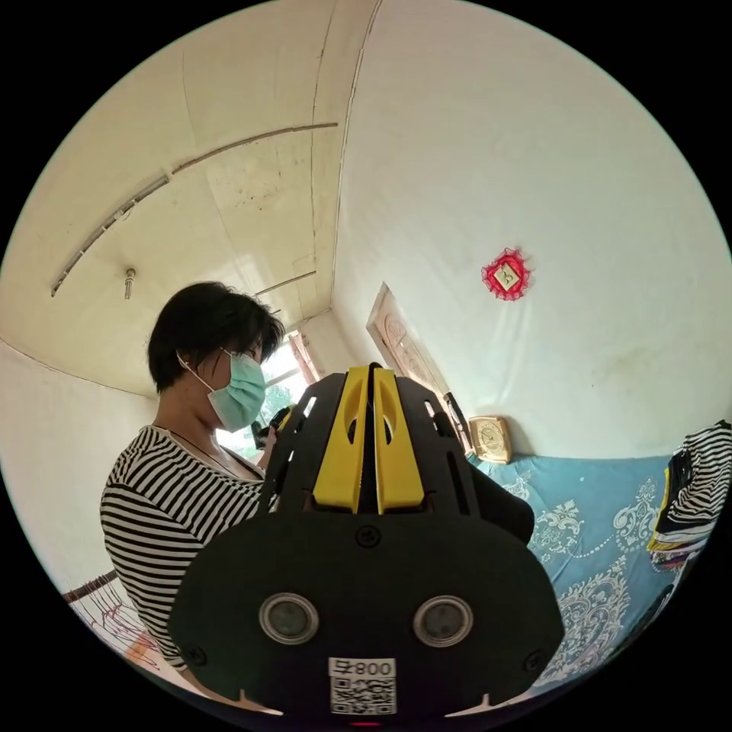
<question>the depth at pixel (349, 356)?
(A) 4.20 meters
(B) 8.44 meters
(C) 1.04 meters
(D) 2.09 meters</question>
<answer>A</answer>
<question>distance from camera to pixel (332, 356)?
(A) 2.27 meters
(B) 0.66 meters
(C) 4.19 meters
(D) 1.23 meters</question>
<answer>C</answer>
